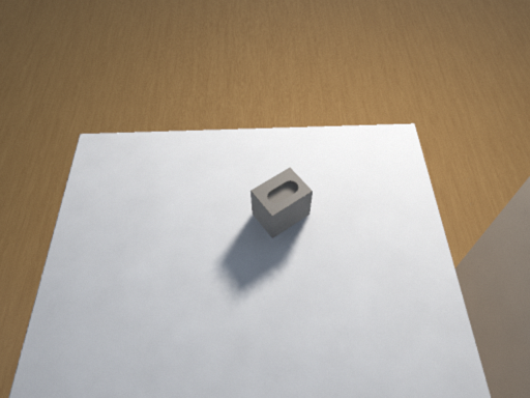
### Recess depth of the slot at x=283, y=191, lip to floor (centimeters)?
0.7

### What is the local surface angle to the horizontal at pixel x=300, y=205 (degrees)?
89

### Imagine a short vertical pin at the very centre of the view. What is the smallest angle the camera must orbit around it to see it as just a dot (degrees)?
33

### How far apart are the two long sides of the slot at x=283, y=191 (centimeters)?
2.2

